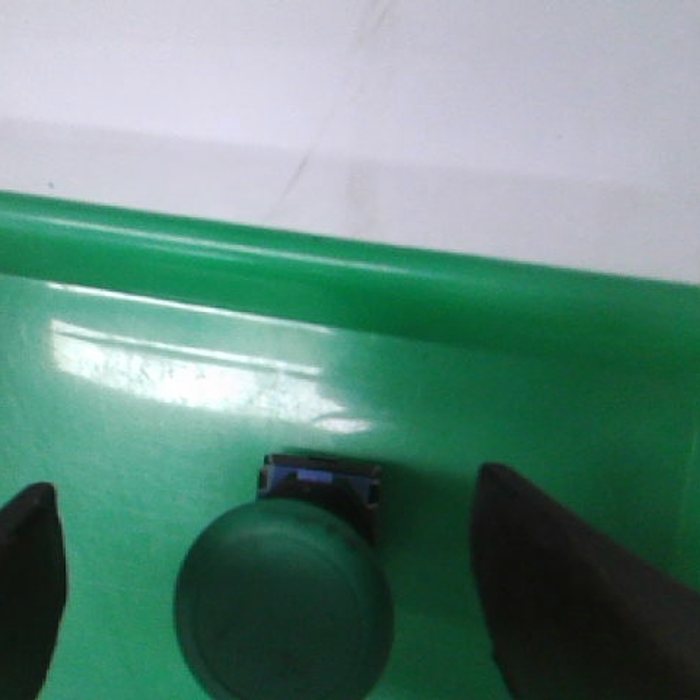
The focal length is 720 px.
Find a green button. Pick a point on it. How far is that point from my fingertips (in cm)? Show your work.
Where the fingertips would meet: pixel (277, 530), depth ≈ 11.7 cm
Green button: pixel (285, 605), depth ≈ 12.1 cm
Forward = object depth - fingertip depth = 12.1 - 11.7 = 0.4 cm
Right of the fingertips ≈ 0.1 cm
Down from the fingertips ≈ 1.4 cm
Distance = √(forward² + right² + down²) = √(0.4² + 0.1² + 1.4²) = 1.5 cm
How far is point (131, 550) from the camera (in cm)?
20.8
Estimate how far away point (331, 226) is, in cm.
19.9
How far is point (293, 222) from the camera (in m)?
0.20
